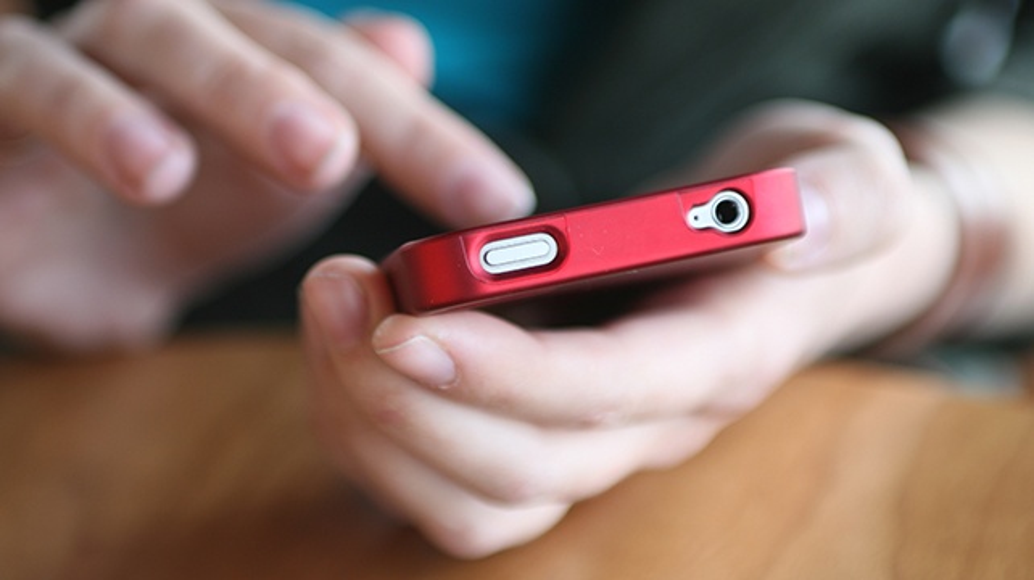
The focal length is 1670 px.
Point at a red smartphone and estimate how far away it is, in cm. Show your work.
Pixel: (598, 244)
Edge pixels: (392, 282), (798, 205)
Apparent span = √((798 - 392)² + (282 - 205)²) = 413 px
Physical span ≈ 6.0 cm
Distance from the camera = focal length · physical span / apparent span = 1670 · 6.0 / 413 = 24.3 cm
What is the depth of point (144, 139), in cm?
33.9
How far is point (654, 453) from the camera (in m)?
0.301
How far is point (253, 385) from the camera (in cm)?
35.9
